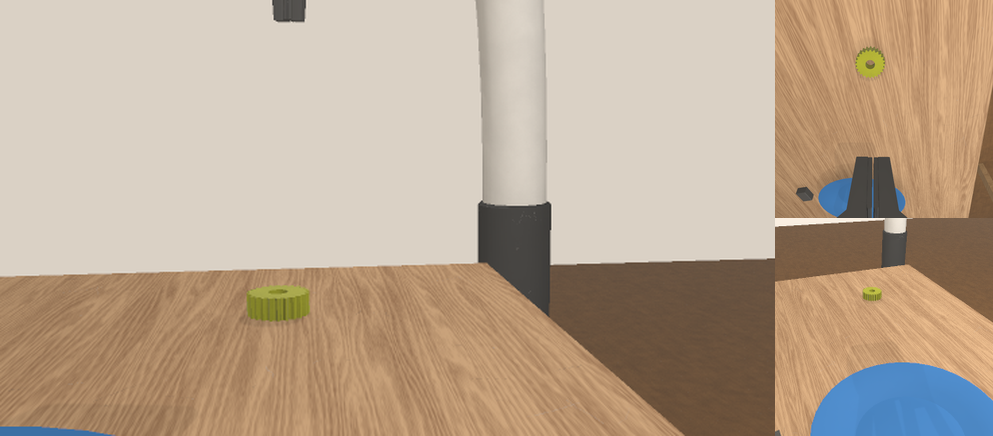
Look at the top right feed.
**Question:** Given the gear @ (x=867, y=67) and the spot at pixel (x=949, y=117), return the one closer to the camera.
[A] the gear @ (x=867, y=67) [B] the spot at pixel (x=949, y=117)
**Answer:** A

**Question:** Find the depth of the block @ (x=805, y=194).
[A] 256.2 cm [B] 80.8 cm [C] 143.9 cm [D] 45.4 cm
**Answer:** D

**Question:** Depth to the spot at pixel (x=826, y=207), please.
[A] 29.5 cm [B] 48.5 cm
**Answer:** B

**Question:** Can you tell how far the spot at pixel (x=960, y=168) is from the camera?
[A] 42.6 cm [B] 73.8 cm
**Answer:** A

**Question:** Could you estimate how far the spot at pixel (x=958, y=7) is from the camera?
[A] 23.5 cm [B] 13.5 cm
**Answer:** A

